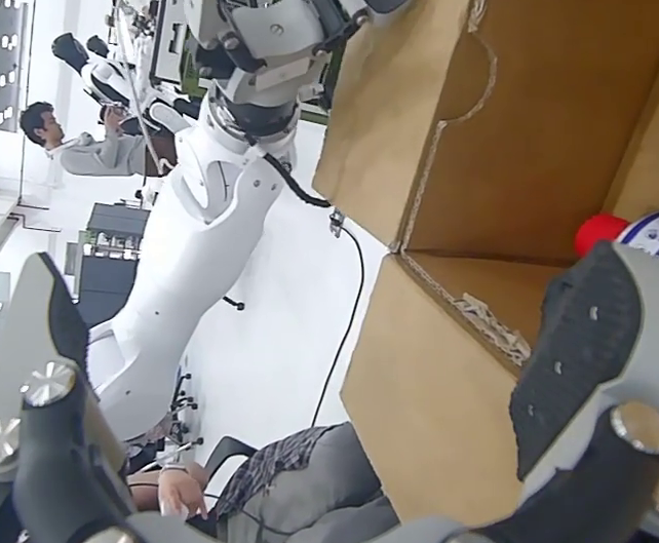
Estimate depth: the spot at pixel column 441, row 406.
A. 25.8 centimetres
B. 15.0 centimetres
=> A.
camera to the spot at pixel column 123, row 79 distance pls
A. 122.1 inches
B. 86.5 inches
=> A.
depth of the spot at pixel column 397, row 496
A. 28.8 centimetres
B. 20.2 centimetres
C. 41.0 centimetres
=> A.
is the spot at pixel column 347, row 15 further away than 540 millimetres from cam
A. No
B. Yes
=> A.
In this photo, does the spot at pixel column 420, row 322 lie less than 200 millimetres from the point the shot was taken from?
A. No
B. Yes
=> A.
